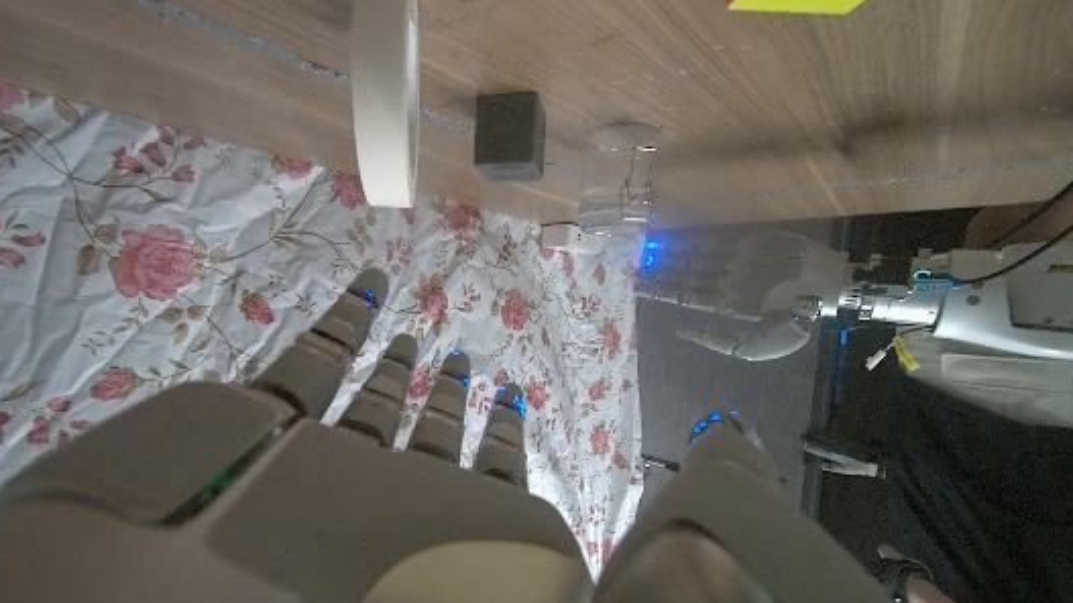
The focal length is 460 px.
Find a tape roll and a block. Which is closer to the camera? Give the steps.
Tape roll: pixel (385, 86), depth ≈ 20.7 cm
Block: pixel (510, 131), depth ≈ 38.1 cm
Compare the depths: 20.7 < 38.1
Answer: tape roll
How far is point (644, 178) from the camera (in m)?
0.423
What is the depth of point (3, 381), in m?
0.436
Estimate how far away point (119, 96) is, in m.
0.427
